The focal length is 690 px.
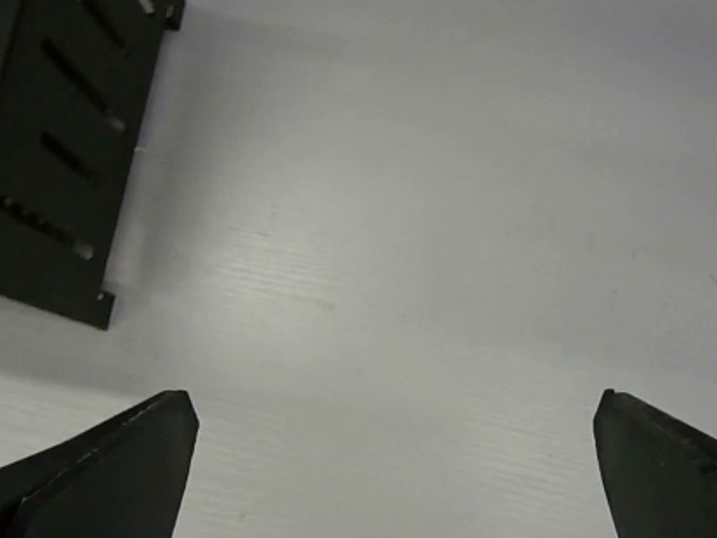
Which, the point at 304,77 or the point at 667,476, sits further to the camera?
the point at 304,77

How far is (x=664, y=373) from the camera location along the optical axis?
333 millimetres

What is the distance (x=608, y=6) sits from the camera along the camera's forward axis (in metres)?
0.379

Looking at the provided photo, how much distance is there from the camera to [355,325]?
345mm

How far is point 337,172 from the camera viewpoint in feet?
1.194

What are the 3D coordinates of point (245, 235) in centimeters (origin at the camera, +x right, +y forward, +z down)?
(-5.8, 35.8, -1.7)

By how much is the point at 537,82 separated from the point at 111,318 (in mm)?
255

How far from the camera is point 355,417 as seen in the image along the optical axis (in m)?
0.335

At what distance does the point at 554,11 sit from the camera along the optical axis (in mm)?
380

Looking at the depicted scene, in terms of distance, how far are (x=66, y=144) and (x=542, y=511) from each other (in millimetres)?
270

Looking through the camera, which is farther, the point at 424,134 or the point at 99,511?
the point at 424,134

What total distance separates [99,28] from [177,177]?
8.7 centimetres

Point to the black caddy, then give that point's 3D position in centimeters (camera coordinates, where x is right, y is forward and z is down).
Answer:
(4,124), at (-12.3, 24.5, -5.0)

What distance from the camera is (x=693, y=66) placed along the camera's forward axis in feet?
1.212

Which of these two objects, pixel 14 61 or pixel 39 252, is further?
pixel 39 252

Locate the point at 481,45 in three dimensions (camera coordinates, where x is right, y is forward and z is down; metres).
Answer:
(0.067, 0.377, -0.121)

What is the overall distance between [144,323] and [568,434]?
0.219 m

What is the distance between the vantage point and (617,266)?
0.346 m
